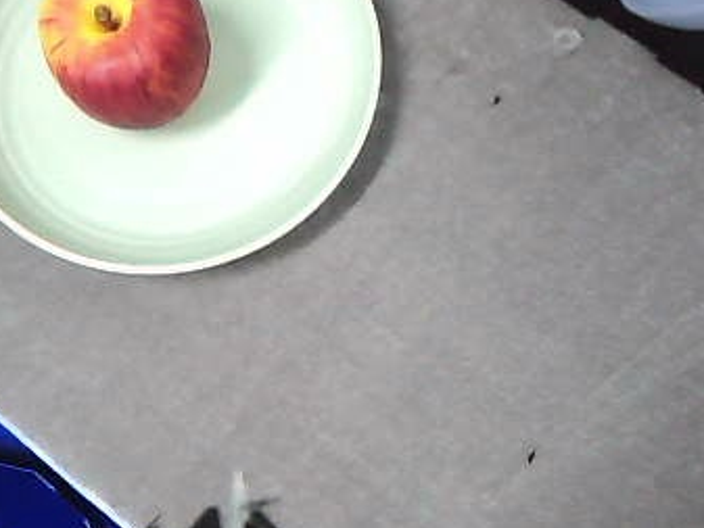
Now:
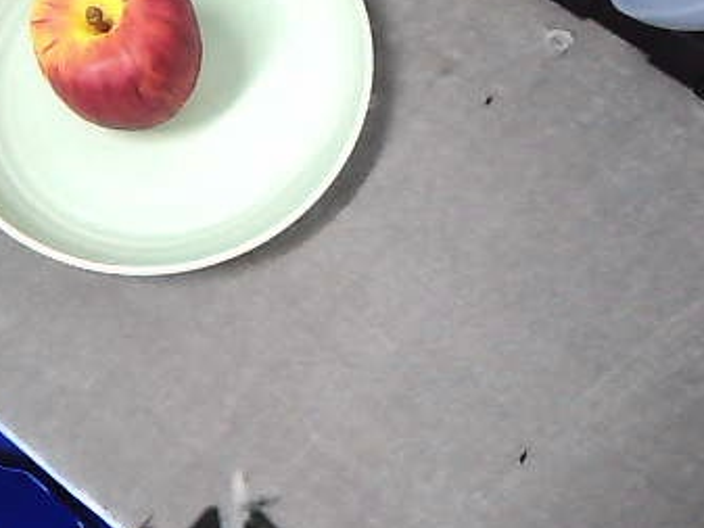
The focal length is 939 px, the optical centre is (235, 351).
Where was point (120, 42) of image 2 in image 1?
[128, 41]
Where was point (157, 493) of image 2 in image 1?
[165, 492]
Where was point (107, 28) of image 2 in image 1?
[116, 26]
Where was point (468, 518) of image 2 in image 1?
[476, 518]
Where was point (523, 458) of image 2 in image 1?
[531, 458]
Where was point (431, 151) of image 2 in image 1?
[439, 150]
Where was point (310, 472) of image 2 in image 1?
[317, 472]
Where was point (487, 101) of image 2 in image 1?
[495, 100]
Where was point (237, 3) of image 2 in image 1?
[245, 2]
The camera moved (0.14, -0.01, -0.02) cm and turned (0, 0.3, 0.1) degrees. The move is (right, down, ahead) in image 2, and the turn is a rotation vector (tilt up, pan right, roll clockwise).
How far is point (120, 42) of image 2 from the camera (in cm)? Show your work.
Same point in image 1: (128, 41)
Lens distortion: small
With the camera's turn undone = (128, 41) rotated by (0, -0.3, -0.1) degrees = (122, 41)
Shift in x = 122 - 120 = 2 px, too small to triangulate
Depth ~ 37.4 cm
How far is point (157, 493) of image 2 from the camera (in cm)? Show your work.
Same point in image 1: (165, 492)
Lens distortion: small
With the camera's turn undone = (165, 492) rotated by (0, -0.3, -0.1) degrees = (160, 492)
Shift in x = 160 - 157 = 3 px, too small to triangulate
Depth ~ 39.9 cm
